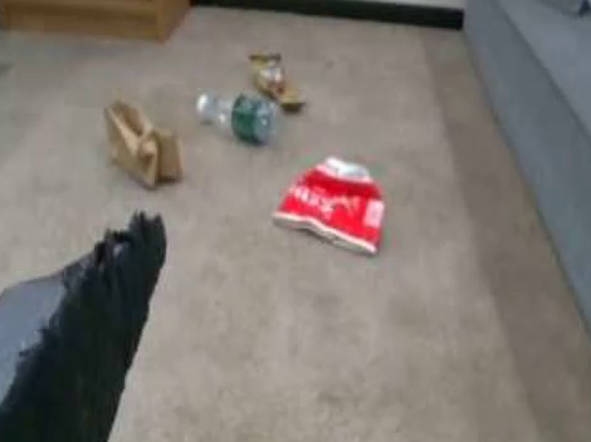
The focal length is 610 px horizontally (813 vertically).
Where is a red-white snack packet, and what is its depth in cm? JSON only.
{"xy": [335, 202], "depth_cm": 94.0}
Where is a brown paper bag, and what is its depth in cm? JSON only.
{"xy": [146, 148], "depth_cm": 96.6}
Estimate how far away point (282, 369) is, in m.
0.709
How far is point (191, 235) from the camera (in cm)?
89.9
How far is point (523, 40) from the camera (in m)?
1.113
